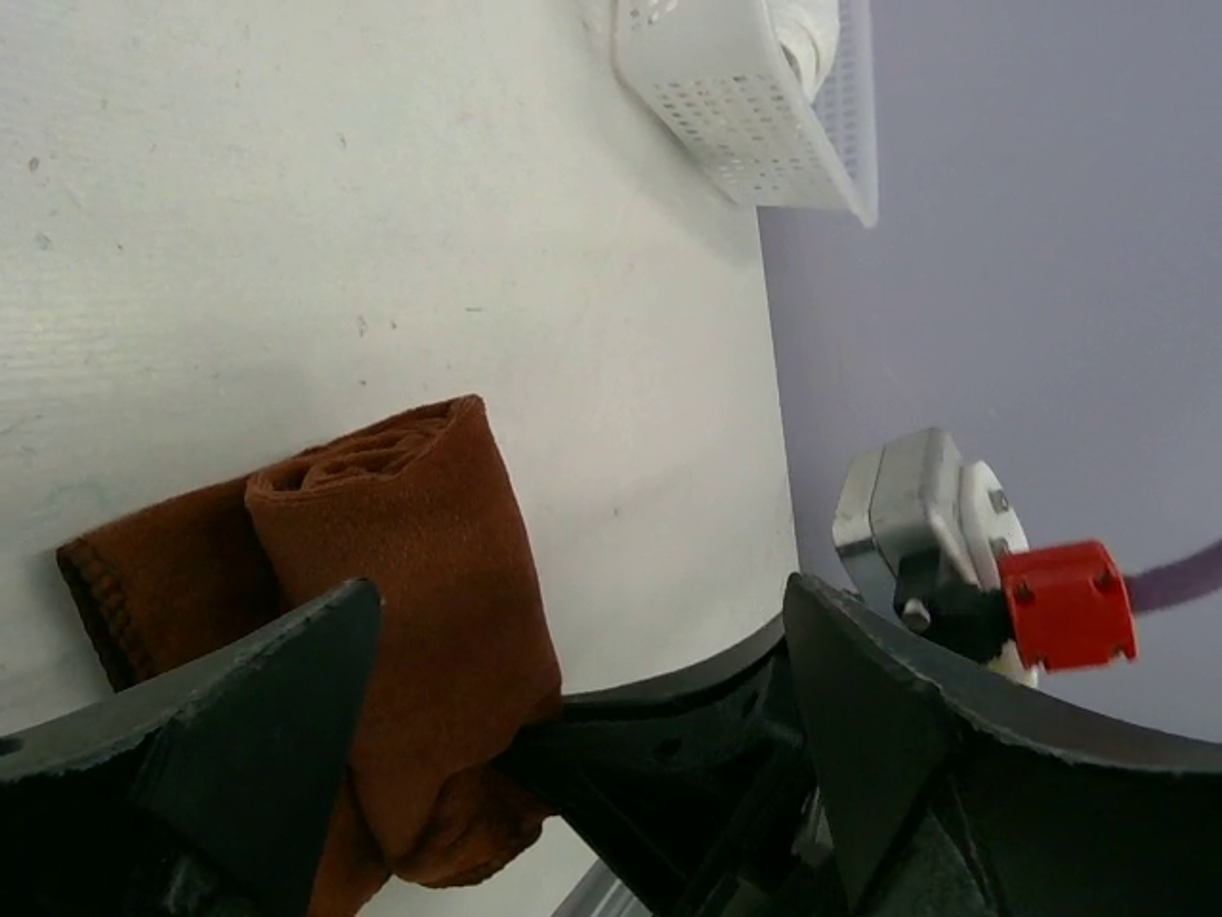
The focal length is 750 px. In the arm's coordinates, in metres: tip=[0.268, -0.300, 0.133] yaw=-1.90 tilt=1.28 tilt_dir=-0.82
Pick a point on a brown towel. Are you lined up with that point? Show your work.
Brown towel: at (405, 505)
Spot straight below the gripper: (242, 585)
Gap right in the picture ≈ 0.012 m
Gap up in the picture ≈ 0.021 m
Picture right, in the arm's axes = (cos(yaw), sin(yaw)) = (cos(-1.90), sin(-1.90)) = (-0.323, -0.946)
Picture up, in the arm's axes = (-sin(yaw), cos(yaw)) = (0.946, -0.323)
Move = gap right × picture right + gap up × picture up = 0.012 × (-0.323, -0.946) + 0.021 × (0.946, -0.323) = (0.016, -0.018) m
Target = tip + move = (0.268, -0.300) + (0.016, -0.018) = (0.284, -0.318) m
Length of the move = √(0.016² + (-0.018)²) = 0.024 m
Lined up (within 0.02 m)? 0.024 ≥ 0.02, so no
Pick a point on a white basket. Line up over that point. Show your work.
White basket: at (707, 65)
Spot straight below the gripper: (242, 585)
Gap right in the picture ≈ 0.205 m
Gap up in the picture ≈ 0.277 m
Picture right, in the arm's axes = (cos(yaw), sin(yaw)) = (cos(-1.90), sin(-1.90)) = (-0.323, -0.946)
Picture up, in the arm's axes = (-sin(yaw), cos(yaw)) = (0.946, -0.323)
Move = gap right × picture right + gap up × picture up = 0.205 × (-0.323, -0.946) + 0.277 × (0.946, -0.323) = (0.196, -0.283) m
Target = tip + move = (0.268, -0.300) + (0.196, -0.283) = (0.464, -0.583) m
Length of the move = √(0.196² + (-0.283)²) = 0.344 m
Lined up before the move (within 0.02 m)? 0.344 ≥ 0.02, so no
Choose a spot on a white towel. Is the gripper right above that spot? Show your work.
White towel: at (804, 33)
Spot straight below the gripper: (242, 585)
Gap right in the picture ≈ 0.260 m
Gap up in the picture ≈ 0.319 m
Picture right, in the arm's axes = (cos(yaw), sin(yaw)) = (cos(-1.90), sin(-1.90)) = (-0.323, -0.946)
Picture up, in the arm's axes = (-sin(yaw), cos(yaw)) = (0.946, -0.323)
Move = gap right × picture right + gap up × picture up = 0.260 × (-0.323, -0.946) + 0.319 × (0.946, -0.323) = (0.218, -0.349) m
Target = tip + move = (0.268, -0.300) + (0.218, -0.349) = (0.486, -0.649) m
Length of the move = √(0.218² + (-0.349)²) = 0.411 m
Lined up (within 0.02 m)? 0.411 ≥ 0.02, so no
